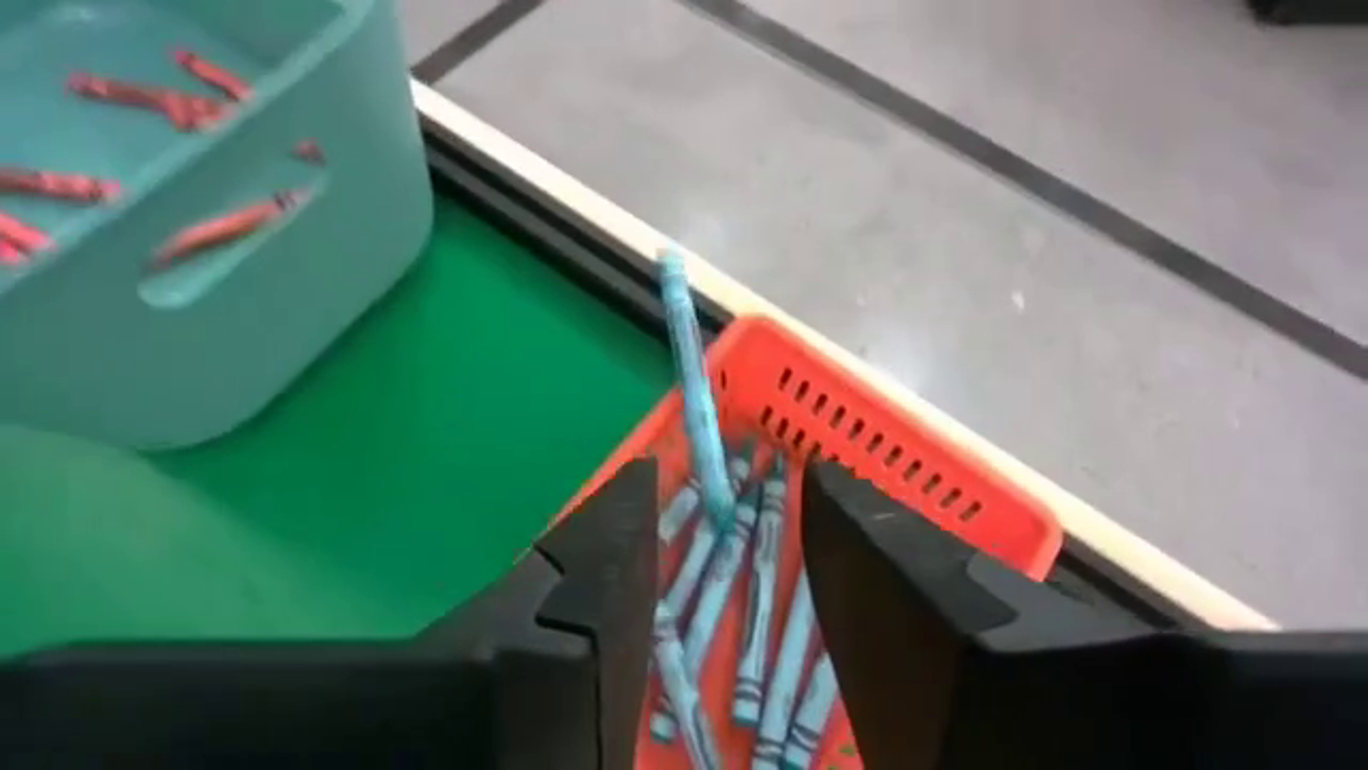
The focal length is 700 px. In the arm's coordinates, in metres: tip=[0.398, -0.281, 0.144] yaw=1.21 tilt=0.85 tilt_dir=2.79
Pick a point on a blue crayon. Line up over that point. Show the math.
Blue crayon: at (819, 698)
Going straight down, the gripper lands at: (715, 626)
Offset right in the picture ≈ 0.032 m
Offset up in the picture ≈ -0.021 m
Picture right, in the arm's axes = (cos(yaw), sin(yaw)) = (cos(1.21), sin(1.21)) = (0.353, 0.936)
Picture up, in the arm's axes = (-sin(yaw), cos(yaw)) = (-0.936, 0.353)
Move = offset right × picture right + offset up × picture up = 0.032 × (0.353, 0.936) + (-0.021) × (-0.936, 0.353) = (0.031, 0.023) m
Goal = tip + move = (0.398, -0.281) + (0.031, 0.023) = (0.429, -0.258) m
Length of the move = √(0.031² + 0.023²) = 0.039 m
Already lined up (within 0.02 m)? 0.039 ≥ 0.02, so no
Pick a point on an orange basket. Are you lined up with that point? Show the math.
Orange basket: at (796, 403)
Going straight down, the gripper lands at: (715, 626)
Offset right in the picture ≈ 0.028 m
Offset up in the picture ≈ 0.068 m
Picture right, in the arm's axes = (cos(yaw), sin(yaw)) = (cos(1.21), sin(1.21)) = (0.353, 0.936)
Picture up, in the arm's axes = (-sin(yaw), cos(yaw)) = (-0.936, 0.353)
Move = offset right × picture right + offset up × picture up = 0.028 × (0.353, 0.936) + 0.068 × (-0.936, 0.353) = (-0.054, 0.050) m
Goal = tip + move = (0.398, -0.281) + (-0.054, 0.050) = (0.344, -0.231) m
Length of the move = √((-0.054)² + 0.050²) = 0.074 m
Lined up (within 0.02 m)? 0.074 ≥ 0.02, so no
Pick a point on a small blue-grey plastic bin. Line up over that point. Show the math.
Small blue-grey plastic bin: at (150, 353)
Going straight down, the gripper lands at: (715, 626)
Offset right in the picture ≈ -0.159 m
Offset up in the picture ≈ 0.062 m
Picture right, in the arm's axes = (cos(yaw), sin(yaw)) = (cos(1.21), sin(1.21)) = (0.353, 0.936)
Picture up, in the arm's axes = (-sin(yaw), cos(yaw)) = (-0.936, 0.353)
Move = offset right × picture right + offset up × picture up = -0.159 × (0.353, 0.936) + 0.062 × (-0.936, 0.353) = (-0.114, -0.127) m
Goal = tip + move = (0.398, -0.281) + (-0.114, -0.127) = (0.284, -0.408) m
Length of the move = √((-0.114)² + (-0.127)²) = 0.171 m
Already lined up (within 0.02 m)? 0.171 ≥ 0.02, so no
